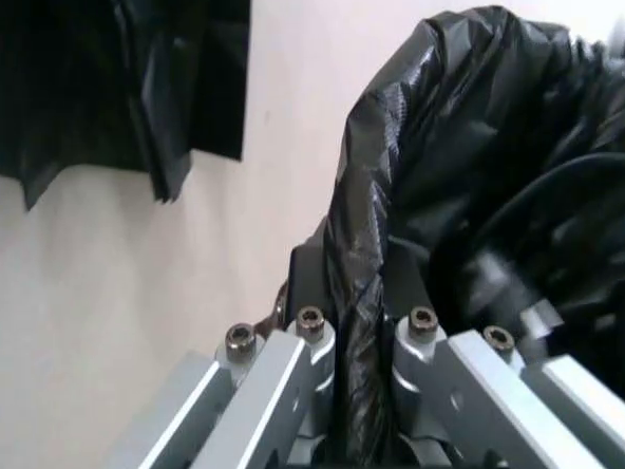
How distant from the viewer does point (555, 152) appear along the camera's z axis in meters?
0.176

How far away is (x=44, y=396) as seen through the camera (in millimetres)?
383

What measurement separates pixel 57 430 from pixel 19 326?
0.114 m

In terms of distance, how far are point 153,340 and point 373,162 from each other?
1.435 feet

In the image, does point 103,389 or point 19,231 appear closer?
point 19,231

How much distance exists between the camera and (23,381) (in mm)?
366

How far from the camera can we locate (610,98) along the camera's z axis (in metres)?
0.170

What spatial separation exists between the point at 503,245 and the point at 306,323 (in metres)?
0.147

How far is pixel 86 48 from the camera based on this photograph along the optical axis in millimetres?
307

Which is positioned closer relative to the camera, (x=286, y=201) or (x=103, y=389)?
(x=103, y=389)

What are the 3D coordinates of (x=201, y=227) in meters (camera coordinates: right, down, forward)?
(-0.151, -0.007, 0.463)

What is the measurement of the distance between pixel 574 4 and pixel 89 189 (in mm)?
1525

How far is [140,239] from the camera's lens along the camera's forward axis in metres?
0.415

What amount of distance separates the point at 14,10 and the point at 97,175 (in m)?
0.132

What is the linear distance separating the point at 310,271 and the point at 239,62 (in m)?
0.325

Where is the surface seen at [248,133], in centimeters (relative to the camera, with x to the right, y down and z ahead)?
(-8.9, -10.5, 47.6)

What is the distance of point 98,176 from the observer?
0.370 meters

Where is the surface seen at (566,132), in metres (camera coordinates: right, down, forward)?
(0.133, -0.040, 0.175)

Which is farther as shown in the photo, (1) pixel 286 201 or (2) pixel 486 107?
(1) pixel 286 201

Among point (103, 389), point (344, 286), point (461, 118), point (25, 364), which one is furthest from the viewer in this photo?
point (103, 389)

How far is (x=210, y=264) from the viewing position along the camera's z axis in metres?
0.487

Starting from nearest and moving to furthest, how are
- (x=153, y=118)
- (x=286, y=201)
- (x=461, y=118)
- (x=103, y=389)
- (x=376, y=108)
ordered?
(x=376, y=108)
(x=461, y=118)
(x=153, y=118)
(x=103, y=389)
(x=286, y=201)

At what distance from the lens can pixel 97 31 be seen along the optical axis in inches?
11.96
